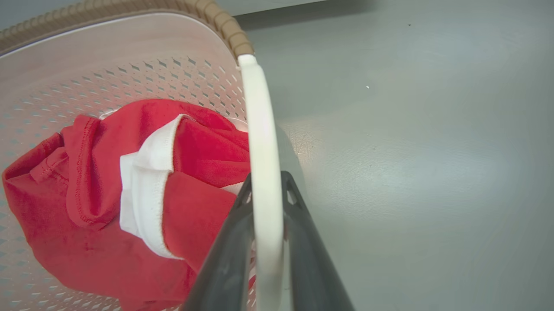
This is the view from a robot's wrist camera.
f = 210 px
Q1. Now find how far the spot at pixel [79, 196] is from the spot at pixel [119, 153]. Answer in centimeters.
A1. 4.9 cm

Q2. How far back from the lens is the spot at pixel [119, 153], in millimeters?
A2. 190 mm

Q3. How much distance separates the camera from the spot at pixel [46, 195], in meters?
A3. 0.185 m

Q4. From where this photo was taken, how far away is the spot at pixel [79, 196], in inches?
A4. 7.1 in

